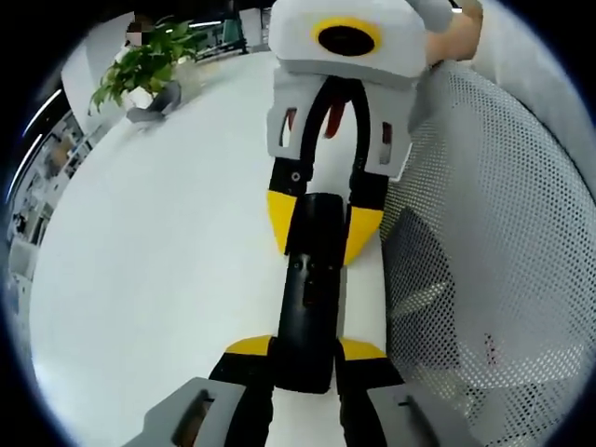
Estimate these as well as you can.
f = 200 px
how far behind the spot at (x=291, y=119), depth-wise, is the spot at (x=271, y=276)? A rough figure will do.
44 millimeters.
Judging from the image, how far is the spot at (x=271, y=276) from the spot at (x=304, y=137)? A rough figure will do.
104 millimeters.
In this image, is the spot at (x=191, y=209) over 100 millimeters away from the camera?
Yes.
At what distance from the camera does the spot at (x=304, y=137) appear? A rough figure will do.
109 millimeters.
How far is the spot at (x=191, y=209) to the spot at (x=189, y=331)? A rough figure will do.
125 millimeters.
